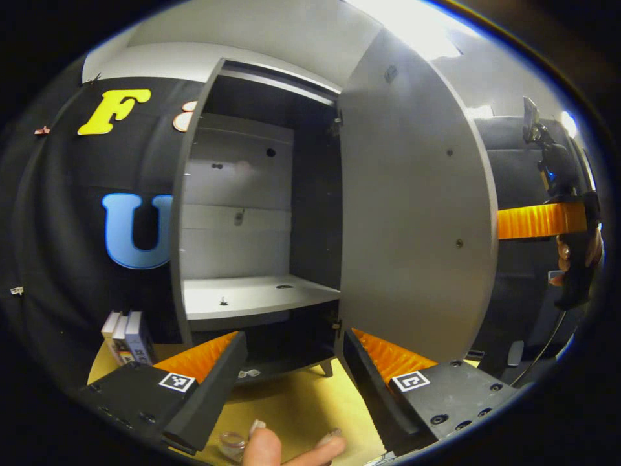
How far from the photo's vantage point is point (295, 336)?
567 mm

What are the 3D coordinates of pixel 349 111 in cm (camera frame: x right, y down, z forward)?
(11.7, -38.3, 48.0)

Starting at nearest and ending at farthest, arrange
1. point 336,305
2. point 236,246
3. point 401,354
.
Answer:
point 401,354, point 336,305, point 236,246

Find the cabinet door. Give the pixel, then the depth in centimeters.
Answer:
[412, 214], 34.7 centimeters

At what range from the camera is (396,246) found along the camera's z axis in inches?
14.63

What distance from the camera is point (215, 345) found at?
0.106 meters

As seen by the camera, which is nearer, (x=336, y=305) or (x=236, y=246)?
(x=336, y=305)

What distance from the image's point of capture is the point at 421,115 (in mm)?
310

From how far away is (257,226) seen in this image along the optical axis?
65.6 cm

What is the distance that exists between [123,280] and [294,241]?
25.86 inches

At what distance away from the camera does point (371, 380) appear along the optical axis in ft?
0.243

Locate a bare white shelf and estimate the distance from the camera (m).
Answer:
(257, 294), 0.443 m

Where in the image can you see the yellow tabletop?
[296,400]

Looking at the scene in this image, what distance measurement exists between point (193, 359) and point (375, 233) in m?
0.399

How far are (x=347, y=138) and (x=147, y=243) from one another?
0.752 m

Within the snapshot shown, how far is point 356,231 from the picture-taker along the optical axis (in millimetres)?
465

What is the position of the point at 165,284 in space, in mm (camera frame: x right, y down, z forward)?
(-513, 210, 588)

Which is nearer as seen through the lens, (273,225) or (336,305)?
(336,305)

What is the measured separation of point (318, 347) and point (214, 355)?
501 mm

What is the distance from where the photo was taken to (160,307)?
1.845 ft
